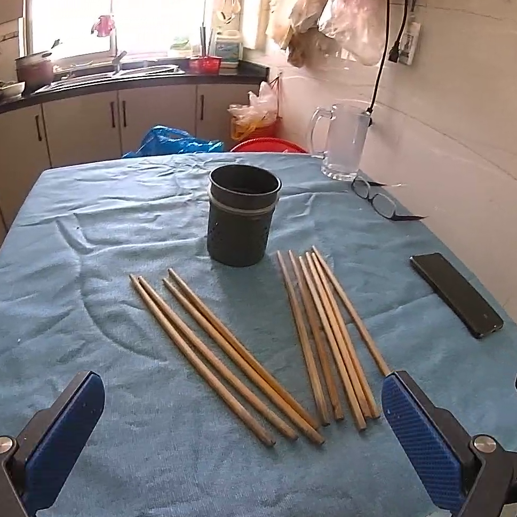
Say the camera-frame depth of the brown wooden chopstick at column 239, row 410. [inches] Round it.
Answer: 10 inches
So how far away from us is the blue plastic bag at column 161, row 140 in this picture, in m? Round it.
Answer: 0.96 metres
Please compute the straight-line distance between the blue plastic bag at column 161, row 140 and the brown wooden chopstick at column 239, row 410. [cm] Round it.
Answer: 93 centimetres
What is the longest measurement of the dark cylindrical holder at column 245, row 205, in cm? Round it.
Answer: 13 centimetres
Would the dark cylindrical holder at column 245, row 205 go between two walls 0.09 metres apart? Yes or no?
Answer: yes
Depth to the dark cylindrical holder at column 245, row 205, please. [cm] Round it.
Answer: 34 centimetres
